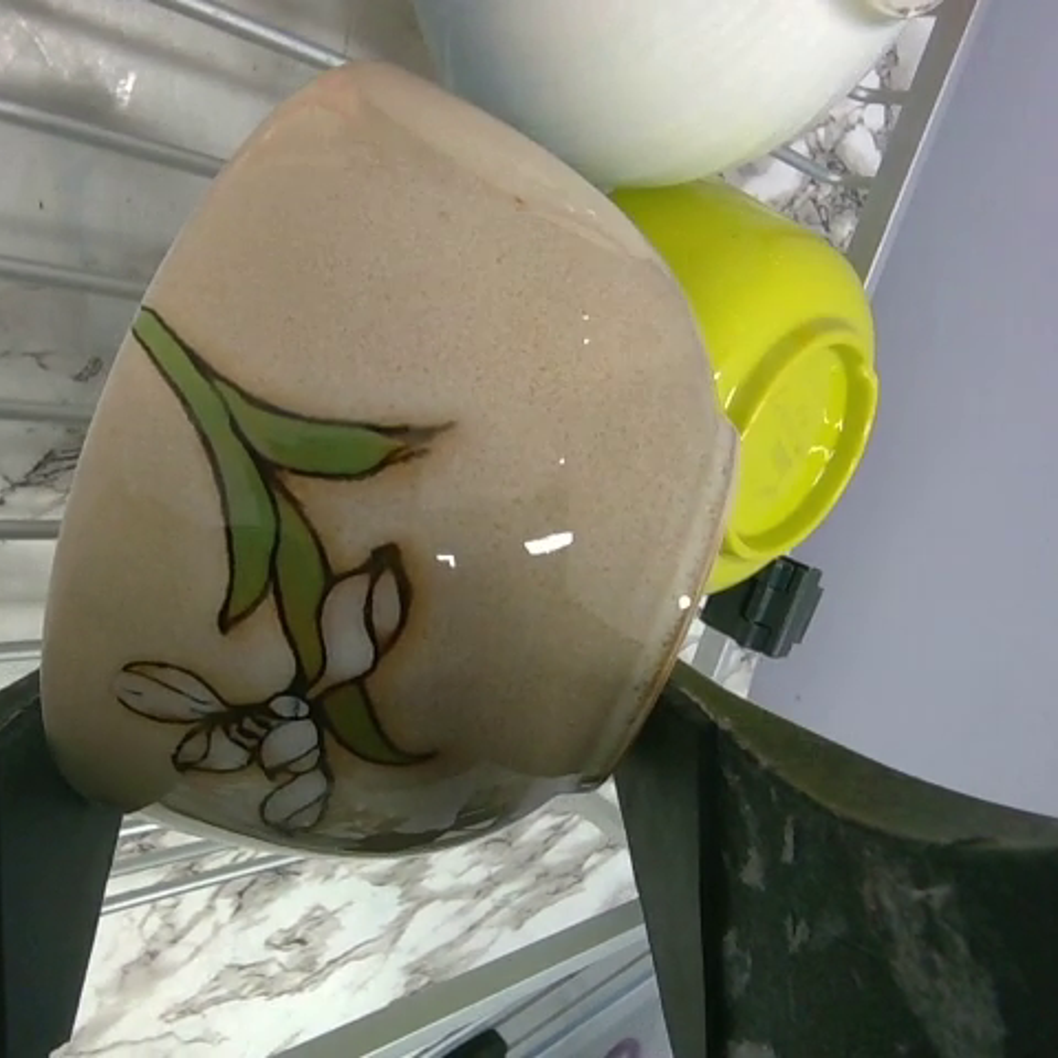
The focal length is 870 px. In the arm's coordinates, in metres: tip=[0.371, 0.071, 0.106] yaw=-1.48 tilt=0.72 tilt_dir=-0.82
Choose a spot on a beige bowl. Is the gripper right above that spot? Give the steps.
Beige bowl: pixel (389, 545)
Where the gripper would land: (177, 482)
Gap right in the image: about -0.024 m, after correcting for the viewing angle (in raw pixels, the point is right of the landing spot)
Gap up in the image: about 0.043 m, after correcting for the viewing angle (in raw pixels, the point is below the landing spot)
Image right, in the arm's axes = (cos(yaw), sin(yaw)) = (cos(-1.48), sin(-1.48)) = (0.091, -0.996)
Image up, in the arm's axes = (-sin(yaw), cos(yaw)) = (0.996, 0.091)
Move = gap right * image right + gap up * image up = -0.024 * (0.091, -0.996) + 0.043 * (0.996, 0.091) = (0.041, 0.028) m
Goal = tip + move = (0.371, 0.071) + (0.041, 0.028) = (0.412, 0.099) m
Distance to move = sqrt(0.041^2 + 0.028^2) = 0.050 m
Lined up (within 0.02 m)? 0.050 >= 0.02, so no
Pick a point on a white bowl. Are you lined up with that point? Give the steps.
White bowl: pixel (638, 89)
Where the gripper would land: (177, 482)
Gap right in the image: about 0.060 m
Gap up in the image: about 0.087 m
Image right, in the arm's axes = (cos(yaw), sin(yaw)) = (cos(-1.48), sin(-1.48)) = (0.091, -0.996)
Image up, in the arm's axes = (-sin(yaw), cos(yaw)) = (0.996, 0.091)
Move = gap right * image right + gap up * image up = 0.060 * (0.091, -0.996) + 0.087 * (0.996, 0.091) = (0.092, -0.052) m
Goal = tip + move = (0.371, 0.071) + (0.092, -0.052) = (0.463, 0.019) m
Distance to move = sqrt(0.092^2 + (-0.052)^2) = 0.106 m
Lined up (within 0.02 m)? 0.106 >= 0.02, so no
